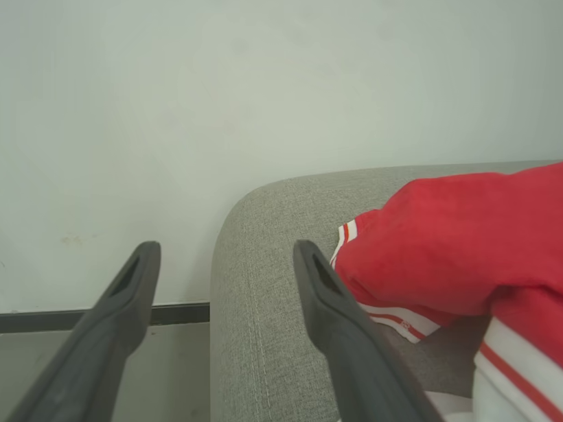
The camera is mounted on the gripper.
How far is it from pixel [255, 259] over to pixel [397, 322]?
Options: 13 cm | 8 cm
13 cm
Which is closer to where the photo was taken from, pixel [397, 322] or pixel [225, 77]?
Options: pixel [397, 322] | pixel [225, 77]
pixel [397, 322]
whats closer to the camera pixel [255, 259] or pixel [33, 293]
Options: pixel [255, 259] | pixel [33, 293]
pixel [255, 259]
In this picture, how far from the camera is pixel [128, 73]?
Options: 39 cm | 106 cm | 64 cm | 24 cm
39 cm
